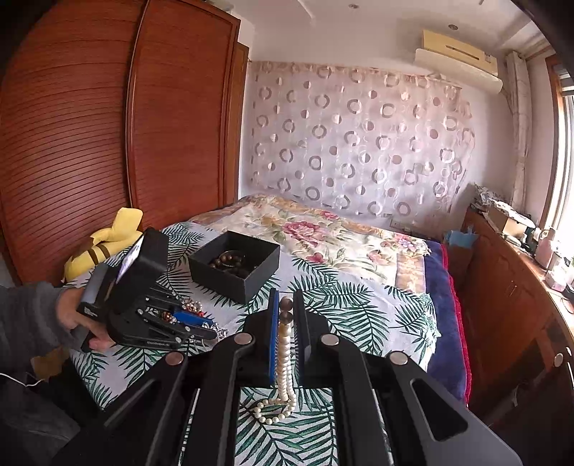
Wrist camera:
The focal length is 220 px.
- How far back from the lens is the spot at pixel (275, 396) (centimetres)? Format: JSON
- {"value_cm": 22.1}
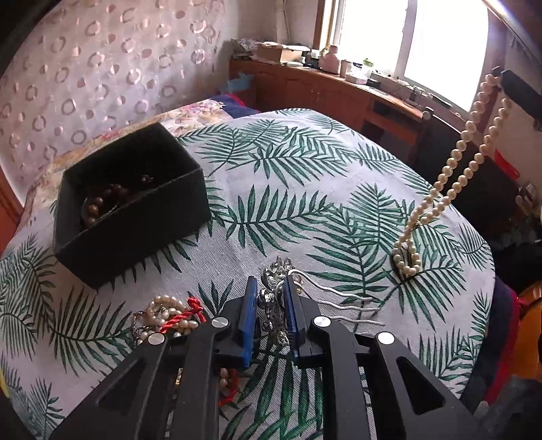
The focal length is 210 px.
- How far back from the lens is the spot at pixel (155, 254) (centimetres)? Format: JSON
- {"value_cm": 15.5}
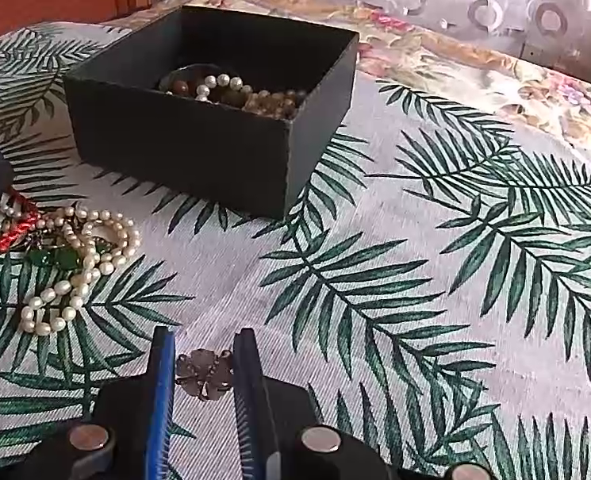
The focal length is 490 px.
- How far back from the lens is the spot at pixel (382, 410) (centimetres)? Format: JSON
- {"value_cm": 17.3}
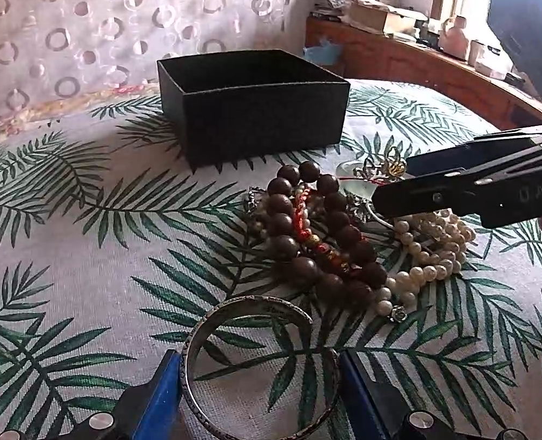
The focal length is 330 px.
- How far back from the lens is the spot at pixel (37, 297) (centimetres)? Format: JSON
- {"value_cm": 14.1}
